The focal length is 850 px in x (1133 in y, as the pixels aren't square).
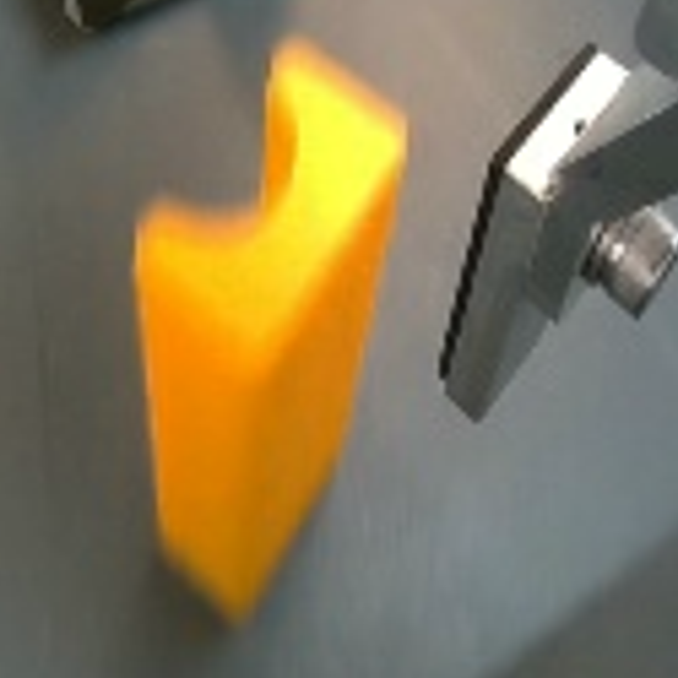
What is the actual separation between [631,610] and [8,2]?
25.3cm

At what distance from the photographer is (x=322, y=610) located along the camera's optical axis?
0.741ft

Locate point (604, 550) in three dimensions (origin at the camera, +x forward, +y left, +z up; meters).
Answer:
(0.244, -0.072, -0.044)

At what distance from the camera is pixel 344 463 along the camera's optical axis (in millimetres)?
243

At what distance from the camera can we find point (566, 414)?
259mm

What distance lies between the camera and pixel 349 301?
171mm

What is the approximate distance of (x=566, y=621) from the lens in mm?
224

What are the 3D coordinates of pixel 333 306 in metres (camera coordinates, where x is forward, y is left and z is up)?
(0.163, 0.001, 0.005)

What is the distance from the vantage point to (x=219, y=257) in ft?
0.476

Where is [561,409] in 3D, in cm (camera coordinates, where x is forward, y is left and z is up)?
(26.0, -6.5, -1.6)

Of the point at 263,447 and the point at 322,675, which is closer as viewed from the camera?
the point at 263,447

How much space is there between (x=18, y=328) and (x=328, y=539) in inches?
4.07

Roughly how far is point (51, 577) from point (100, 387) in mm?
44

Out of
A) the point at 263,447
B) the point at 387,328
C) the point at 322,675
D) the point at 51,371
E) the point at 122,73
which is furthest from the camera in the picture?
the point at 122,73

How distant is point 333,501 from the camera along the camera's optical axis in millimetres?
238

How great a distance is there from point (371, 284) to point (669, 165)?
0.088 m

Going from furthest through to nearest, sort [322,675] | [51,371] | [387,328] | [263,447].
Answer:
[387,328]
[51,371]
[322,675]
[263,447]

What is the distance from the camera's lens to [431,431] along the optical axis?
252 mm

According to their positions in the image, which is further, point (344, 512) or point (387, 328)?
point (387, 328)

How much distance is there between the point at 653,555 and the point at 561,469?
30 mm

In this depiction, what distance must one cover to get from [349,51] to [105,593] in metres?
0.170

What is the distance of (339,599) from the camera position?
0.228 metres

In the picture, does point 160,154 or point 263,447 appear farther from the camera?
point 160,154
